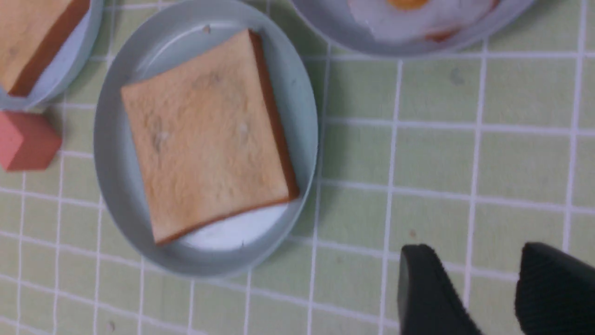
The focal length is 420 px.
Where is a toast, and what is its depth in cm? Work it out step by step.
Position in the image: (217, 173)
Endpoints: (187, 61), (227, 217)
Apparent size = sqrt((227 - 187)^2 + (217 - 61)^2) = 161 px
True size: about 11.6 cm
Distance from the camera = focal length * true size / apparent size = 420 * 11.6 / 161 = 30.3 cm
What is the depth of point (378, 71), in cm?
27.4
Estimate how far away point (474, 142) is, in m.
0.252
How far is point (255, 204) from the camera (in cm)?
28.3
